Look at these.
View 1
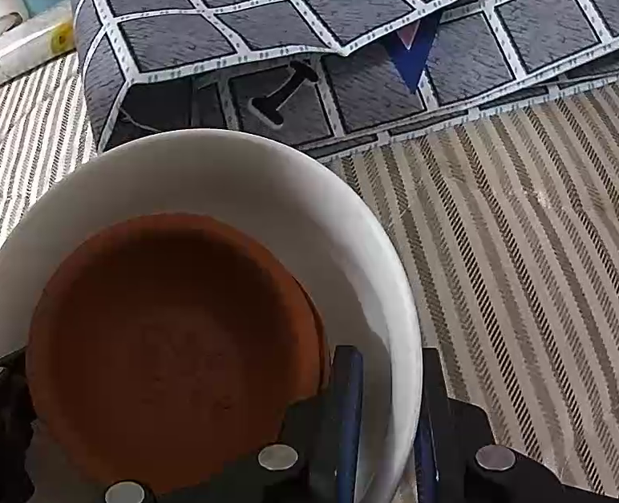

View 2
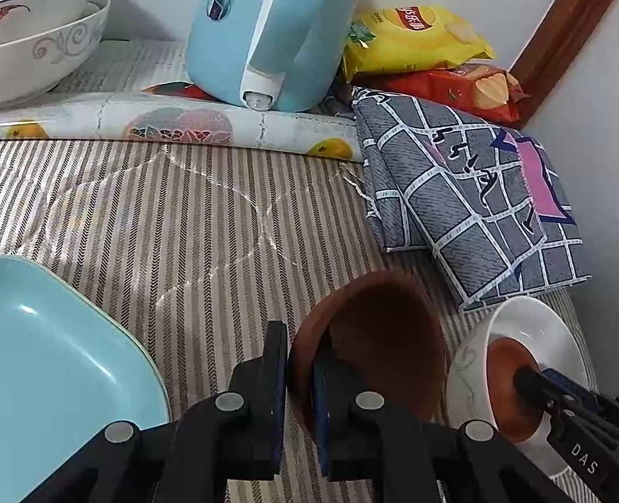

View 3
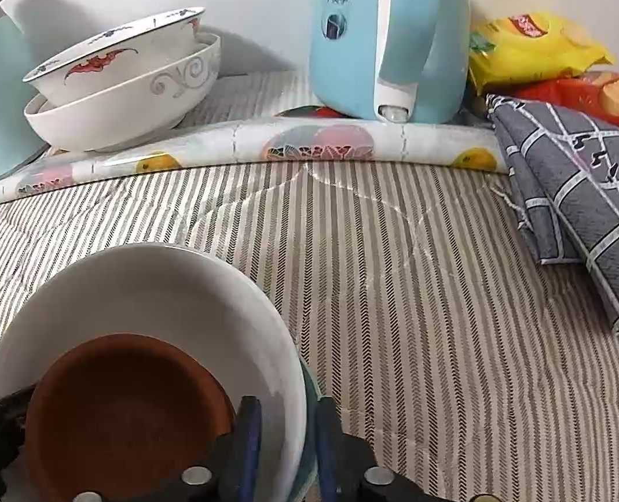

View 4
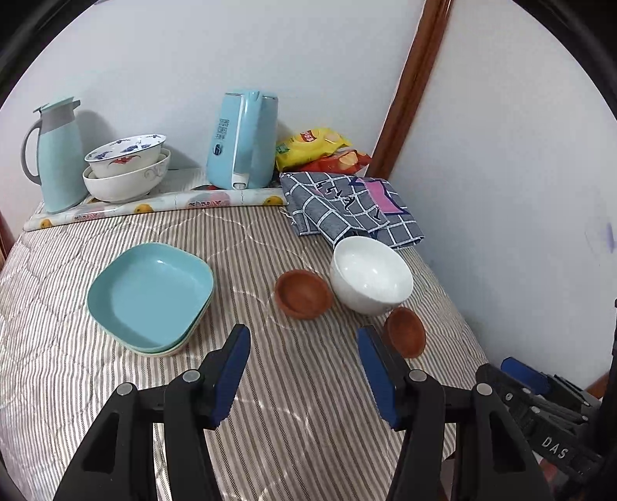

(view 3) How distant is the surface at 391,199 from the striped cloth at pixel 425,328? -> 9.9 cm
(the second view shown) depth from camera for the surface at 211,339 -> 18.5 cm
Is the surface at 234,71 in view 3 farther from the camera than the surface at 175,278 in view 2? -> Yes
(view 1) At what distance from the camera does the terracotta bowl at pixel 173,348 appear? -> 12.3 cm
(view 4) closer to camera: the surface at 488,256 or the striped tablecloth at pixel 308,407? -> The striped tablecloth at pixel 308,407
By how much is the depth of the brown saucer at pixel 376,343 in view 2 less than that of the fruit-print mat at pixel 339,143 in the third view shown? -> 11.3 cm
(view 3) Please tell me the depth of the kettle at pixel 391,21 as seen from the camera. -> 18.0 cm
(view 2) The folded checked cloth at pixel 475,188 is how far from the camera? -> 28.3 cm
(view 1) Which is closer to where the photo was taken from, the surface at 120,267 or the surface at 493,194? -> The surface at 120,267
